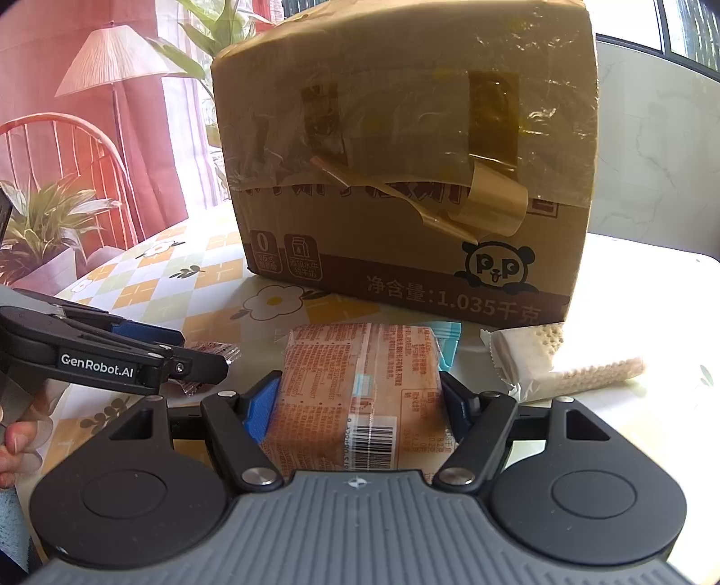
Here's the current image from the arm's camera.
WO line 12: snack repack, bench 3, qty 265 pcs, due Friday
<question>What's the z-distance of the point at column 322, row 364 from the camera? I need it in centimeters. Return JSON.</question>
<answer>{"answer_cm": 13.2}</answer>
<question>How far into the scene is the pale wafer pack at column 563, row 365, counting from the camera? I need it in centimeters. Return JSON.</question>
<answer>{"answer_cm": 16.0}</answer>
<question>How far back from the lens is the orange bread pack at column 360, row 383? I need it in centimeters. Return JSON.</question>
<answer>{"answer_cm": 12.3}</answer>
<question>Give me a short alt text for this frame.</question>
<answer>Gripper holding a wrapped pack near a cardboard box</answer>
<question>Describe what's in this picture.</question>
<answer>A gripper holds a brown-orange wrapped pack with a barcode over a table with a patterned cloth, with a taped cardboard box and a pale wrapped snack behind it and a second gripper at the left.</answer>
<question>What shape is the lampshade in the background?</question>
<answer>It's a cone with the top cut off, flaring out toward the bottom.</answer>
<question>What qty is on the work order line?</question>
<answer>265 pcs</answer>
